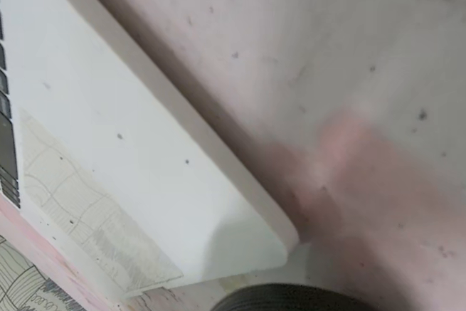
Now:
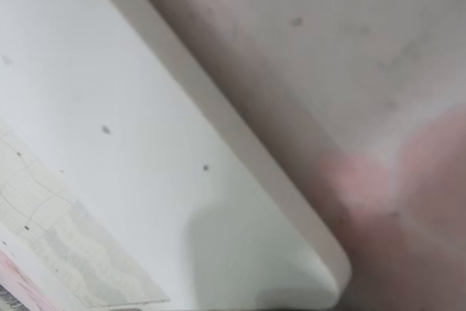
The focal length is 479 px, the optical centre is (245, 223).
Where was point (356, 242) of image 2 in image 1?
[303, 212]
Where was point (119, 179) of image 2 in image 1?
[134, 173]
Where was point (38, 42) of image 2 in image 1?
[69, 73]
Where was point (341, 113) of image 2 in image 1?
[275, 116]
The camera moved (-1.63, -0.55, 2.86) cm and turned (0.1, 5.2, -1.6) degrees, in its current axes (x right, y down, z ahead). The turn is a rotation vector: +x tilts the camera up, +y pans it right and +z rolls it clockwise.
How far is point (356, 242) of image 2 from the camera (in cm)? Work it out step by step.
In image 1: (303, 212)
Lens distortion: small
Without the rotation = (303, 212) rotated by (-0.1, -5.2, 1.6) degrees = (260, 214)
Parallax in x = 260 - 356 = -96 px
Pixels from centre = 260 - 245 = 15 px
Depth = (focal length * move right - pixels from centre * move ahead) / parallax = (479 * (-1.63) - 15 * 2.86) / (-96) = (-780.77 - 42.9) / (-96) = -823.67 / (-96) = 8.6 cm
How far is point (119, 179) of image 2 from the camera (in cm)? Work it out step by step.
In image 1: (134, 173)
Lens distortion: small
Without the rotation = (134, 173) rotated by (-0.1, -5.2, 1.6) degrees = (89, 169)
Parallax in x = 89 - 119 = -30 px
Pixels from centre = 89 - 245 = -156 px
Depth = (focal length * move right - pixels from centre * move ahead) / parallax = (479 * (-1.63) - (-156) * 2.86) / (-30) = (-780.77 - (-446.16)) / (-30) = -334.61 / (-30) = 11.2 cm
